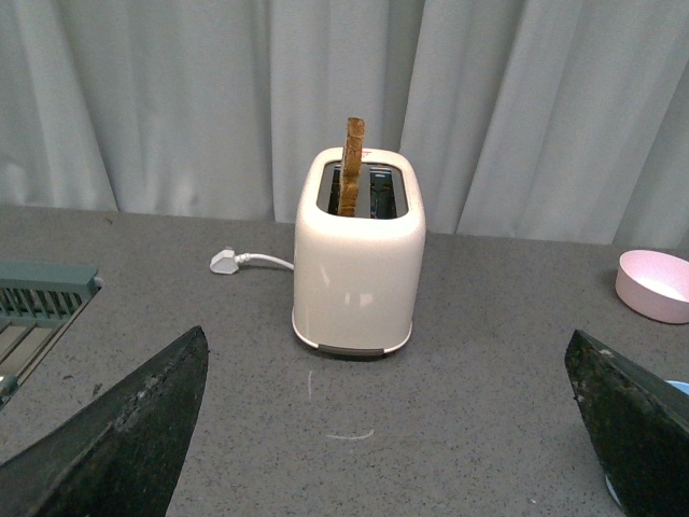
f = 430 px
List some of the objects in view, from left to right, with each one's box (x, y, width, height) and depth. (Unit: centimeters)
green dish rack: [0, 261, 99, 148]; 58.9 cm
white toaster: [292, 148, 133, 207]; 41.1 cm
brown bread slice: [337, 117, 28, 101]; 40.2 cm
pink bowl: [616, 250, 73, 74]; 61.3 cm

